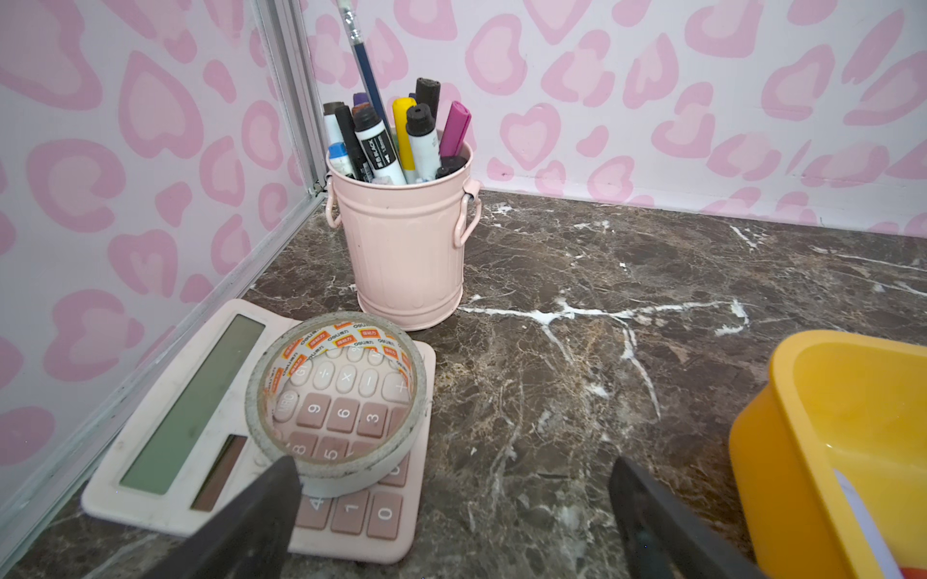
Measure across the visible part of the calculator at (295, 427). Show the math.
Physical size ≈ 14.6 cm
Edges: (139, 405), (426, 447)
Apparent size = √((426 − 139)² + (447 − 405)²) = 290 px
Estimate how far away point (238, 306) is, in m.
0.213
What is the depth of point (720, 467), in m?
0.191
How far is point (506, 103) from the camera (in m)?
0.393
